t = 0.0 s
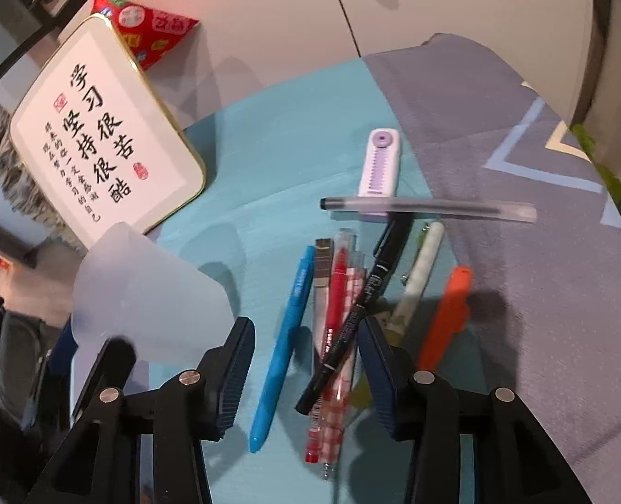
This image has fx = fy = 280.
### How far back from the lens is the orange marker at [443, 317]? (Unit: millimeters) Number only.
138

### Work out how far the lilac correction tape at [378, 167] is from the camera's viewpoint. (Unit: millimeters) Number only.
187

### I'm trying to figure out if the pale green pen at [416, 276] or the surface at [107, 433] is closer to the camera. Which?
surface at [107, 433]

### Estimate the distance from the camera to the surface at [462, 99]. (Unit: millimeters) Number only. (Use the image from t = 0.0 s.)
202

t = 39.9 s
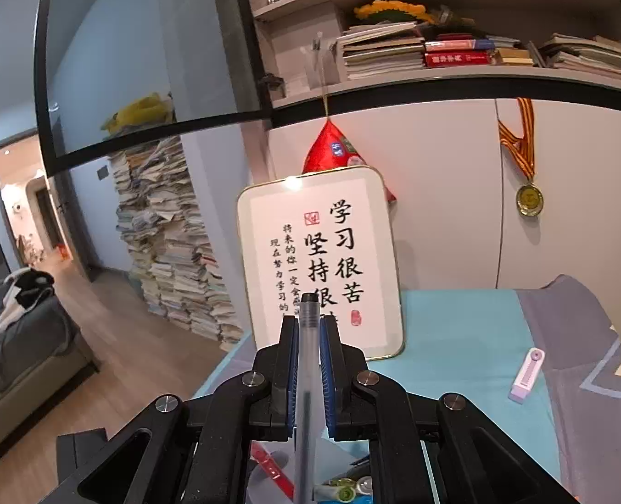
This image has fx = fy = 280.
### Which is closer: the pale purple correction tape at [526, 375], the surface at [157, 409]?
surface at [157, 409]

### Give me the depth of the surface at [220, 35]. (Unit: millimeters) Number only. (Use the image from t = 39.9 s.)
495

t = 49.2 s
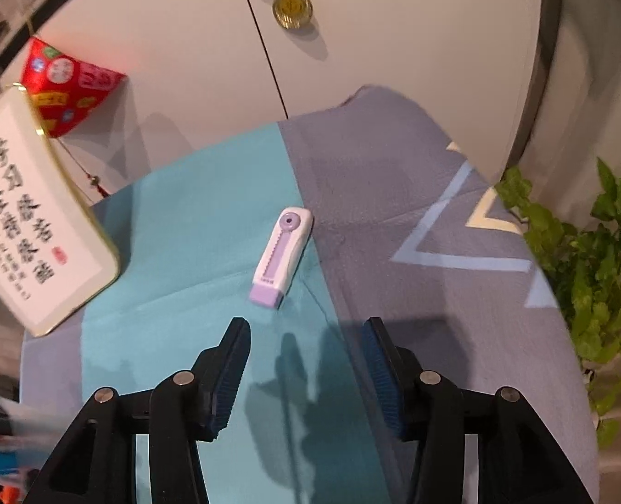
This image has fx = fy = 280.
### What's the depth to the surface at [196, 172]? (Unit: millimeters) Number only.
290

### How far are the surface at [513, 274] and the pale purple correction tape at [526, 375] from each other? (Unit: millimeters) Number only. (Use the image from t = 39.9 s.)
371

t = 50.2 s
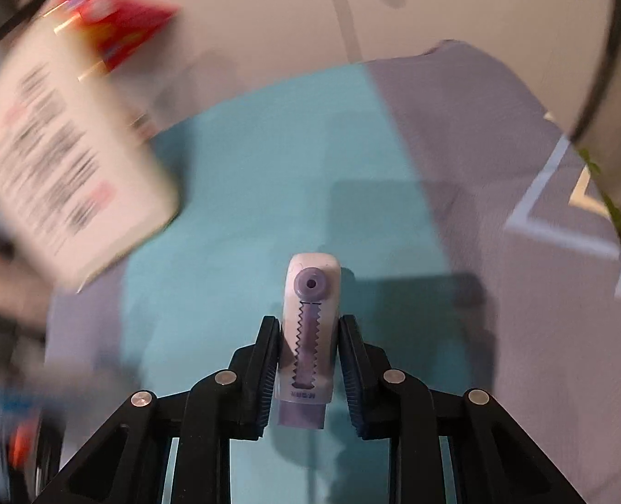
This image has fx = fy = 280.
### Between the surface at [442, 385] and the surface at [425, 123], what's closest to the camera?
surface at [442, 385]

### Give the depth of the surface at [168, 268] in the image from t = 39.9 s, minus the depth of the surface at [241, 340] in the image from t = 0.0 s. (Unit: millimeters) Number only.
1104

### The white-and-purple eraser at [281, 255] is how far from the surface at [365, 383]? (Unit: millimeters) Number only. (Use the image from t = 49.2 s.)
100

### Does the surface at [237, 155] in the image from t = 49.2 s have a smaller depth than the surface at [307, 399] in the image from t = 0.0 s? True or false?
False

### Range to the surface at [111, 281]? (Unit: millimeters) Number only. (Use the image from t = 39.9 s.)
2244

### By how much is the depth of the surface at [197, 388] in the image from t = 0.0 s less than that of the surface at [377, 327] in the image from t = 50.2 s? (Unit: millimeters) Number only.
77

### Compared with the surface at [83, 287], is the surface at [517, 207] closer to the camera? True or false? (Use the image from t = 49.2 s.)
False

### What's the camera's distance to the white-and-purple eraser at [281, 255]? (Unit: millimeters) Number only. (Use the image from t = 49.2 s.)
192

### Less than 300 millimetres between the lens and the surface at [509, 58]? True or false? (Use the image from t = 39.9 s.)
False

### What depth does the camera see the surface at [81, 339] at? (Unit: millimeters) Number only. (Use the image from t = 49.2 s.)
208

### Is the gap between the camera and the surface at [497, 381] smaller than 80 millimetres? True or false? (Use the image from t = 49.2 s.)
False

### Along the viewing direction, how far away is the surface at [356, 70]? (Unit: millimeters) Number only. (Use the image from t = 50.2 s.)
239

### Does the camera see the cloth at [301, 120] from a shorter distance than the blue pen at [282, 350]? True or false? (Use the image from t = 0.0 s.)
False

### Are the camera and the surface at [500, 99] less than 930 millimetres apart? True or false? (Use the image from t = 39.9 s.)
True

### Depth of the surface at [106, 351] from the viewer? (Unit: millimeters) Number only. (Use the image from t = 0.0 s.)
102

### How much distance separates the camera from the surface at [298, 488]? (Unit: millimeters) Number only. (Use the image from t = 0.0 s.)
127

